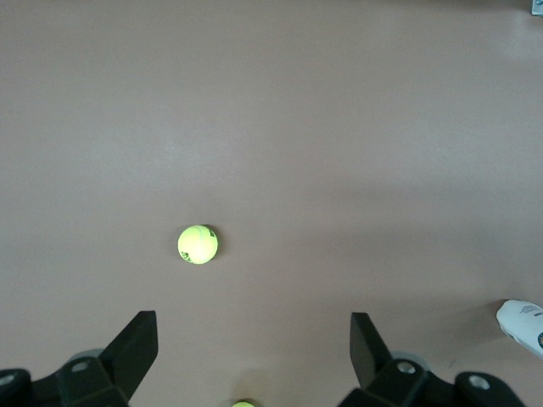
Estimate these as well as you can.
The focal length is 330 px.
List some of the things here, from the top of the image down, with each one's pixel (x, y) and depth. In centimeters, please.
1. yellow tennis ball: [198, 244]; 55.6 cm
2. white plastic bottle: [522, 320]; 56.2 cm

